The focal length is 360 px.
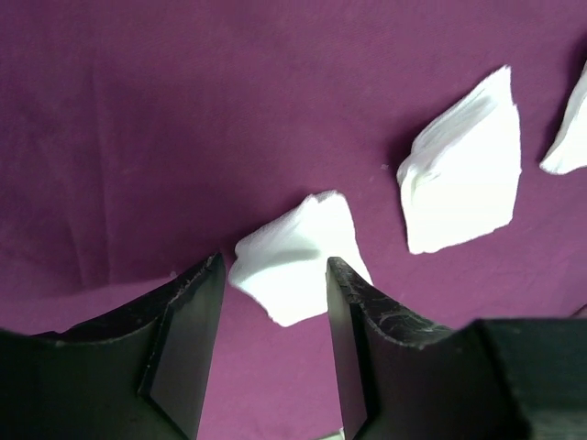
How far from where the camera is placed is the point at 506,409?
32 millimetres

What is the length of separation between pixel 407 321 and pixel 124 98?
94 mm

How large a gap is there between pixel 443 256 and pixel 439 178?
0.268 feet

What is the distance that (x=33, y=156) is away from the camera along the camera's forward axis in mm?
101

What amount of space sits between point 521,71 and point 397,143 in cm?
5.9

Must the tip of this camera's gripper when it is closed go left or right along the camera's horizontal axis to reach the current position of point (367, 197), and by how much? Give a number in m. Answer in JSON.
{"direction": "right", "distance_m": 0.041}

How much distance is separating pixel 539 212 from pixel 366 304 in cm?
18.5

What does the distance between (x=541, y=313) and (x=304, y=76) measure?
0.334 metres

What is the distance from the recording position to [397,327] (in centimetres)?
7.5

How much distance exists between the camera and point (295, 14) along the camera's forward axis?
0.103 metres

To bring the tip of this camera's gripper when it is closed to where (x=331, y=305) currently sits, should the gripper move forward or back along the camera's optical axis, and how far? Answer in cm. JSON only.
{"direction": "back", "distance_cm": 2.0}

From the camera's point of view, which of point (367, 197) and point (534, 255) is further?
point (534, 255)

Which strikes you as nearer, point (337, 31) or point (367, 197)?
point (337, 31)

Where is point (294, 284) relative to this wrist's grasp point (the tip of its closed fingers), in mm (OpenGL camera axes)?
(9, -10, -9)

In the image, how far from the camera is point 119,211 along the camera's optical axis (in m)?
0.120

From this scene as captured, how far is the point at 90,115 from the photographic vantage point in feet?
0.327

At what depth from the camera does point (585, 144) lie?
6.81 inches

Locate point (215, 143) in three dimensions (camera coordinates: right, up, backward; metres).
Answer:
(-0.023, 0.026, -0.118)

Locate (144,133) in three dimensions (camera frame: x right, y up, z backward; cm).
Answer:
(-4.3, 2.7, -10.8)

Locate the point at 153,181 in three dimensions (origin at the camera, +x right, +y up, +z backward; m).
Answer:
(-0.044, 0.014, -0.118)

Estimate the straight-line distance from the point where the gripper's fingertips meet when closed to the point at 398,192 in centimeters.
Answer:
6.5

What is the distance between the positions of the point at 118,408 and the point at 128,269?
0.264 ft

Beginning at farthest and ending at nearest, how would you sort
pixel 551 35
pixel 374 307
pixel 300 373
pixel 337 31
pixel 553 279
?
pixel 553 279, pixel 300 373, pixel 551 35, pixel 337 31, pixel 374 307

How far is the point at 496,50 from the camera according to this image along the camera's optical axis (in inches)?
5.28

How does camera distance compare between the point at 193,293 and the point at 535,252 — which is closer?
the point at 193,293

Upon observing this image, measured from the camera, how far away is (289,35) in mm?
105

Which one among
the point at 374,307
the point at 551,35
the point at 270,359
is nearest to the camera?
the point at 374,307
